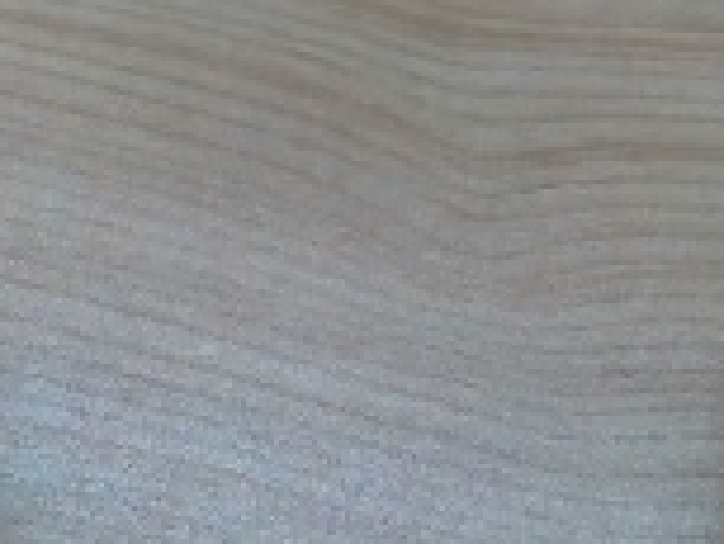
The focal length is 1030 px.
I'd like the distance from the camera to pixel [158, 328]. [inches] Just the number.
4.0
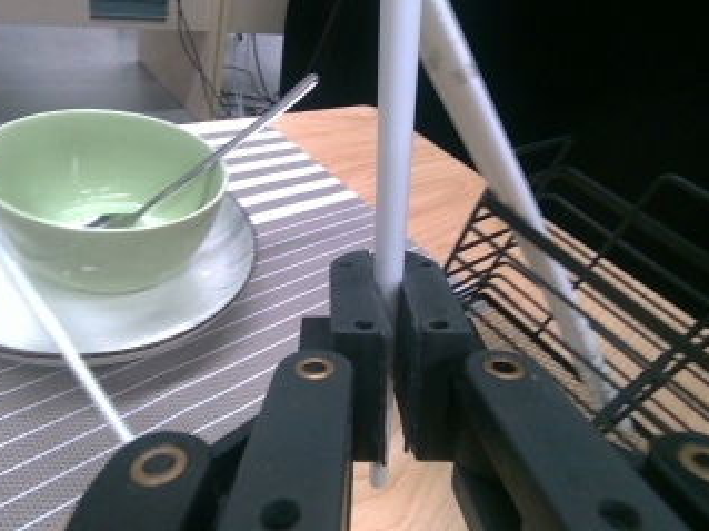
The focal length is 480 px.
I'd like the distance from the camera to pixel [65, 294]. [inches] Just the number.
9.9
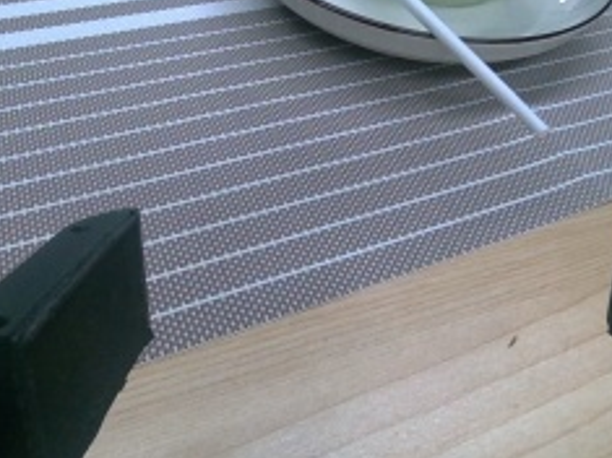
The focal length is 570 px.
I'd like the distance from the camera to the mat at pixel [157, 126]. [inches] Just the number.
8.2
